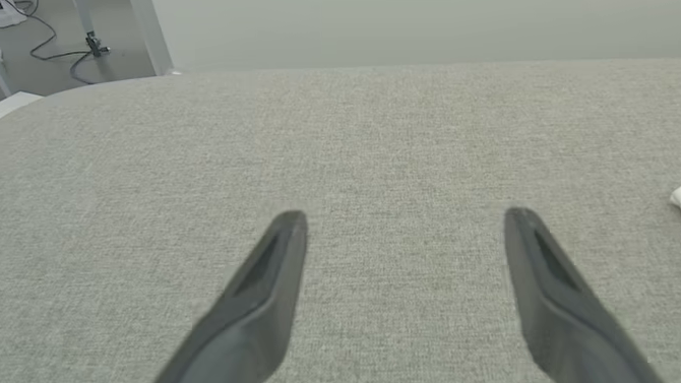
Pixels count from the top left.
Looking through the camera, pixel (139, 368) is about 185 mm away.
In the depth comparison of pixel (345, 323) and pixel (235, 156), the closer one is pixel (345, 323).
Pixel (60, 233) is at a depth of 251 mm.
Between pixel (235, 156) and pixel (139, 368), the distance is 131 mm.
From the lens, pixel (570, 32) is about 549 mm away.
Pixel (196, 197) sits 258 mm from the camera.
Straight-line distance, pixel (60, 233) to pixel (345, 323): 154 mm.
